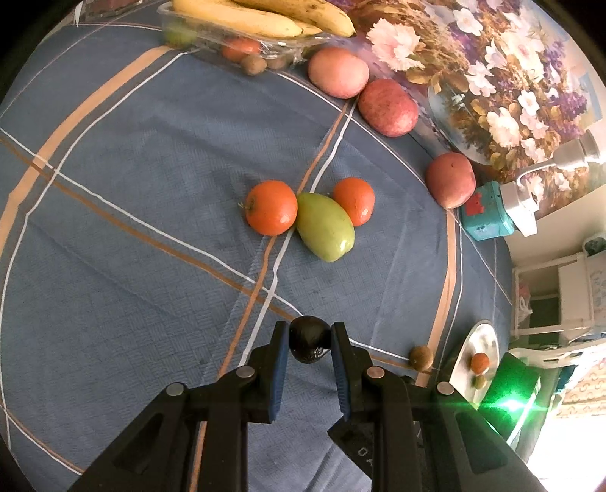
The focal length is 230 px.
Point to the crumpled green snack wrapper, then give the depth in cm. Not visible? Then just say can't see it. can't see it
What's the camera's distance to the blue checked tablecloth @ (113,226) in cm? Round it. Number only. Not visible? Then just say can't see it. 11
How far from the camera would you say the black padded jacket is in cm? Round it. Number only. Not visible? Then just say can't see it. can't see it
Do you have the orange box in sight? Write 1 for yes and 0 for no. 0
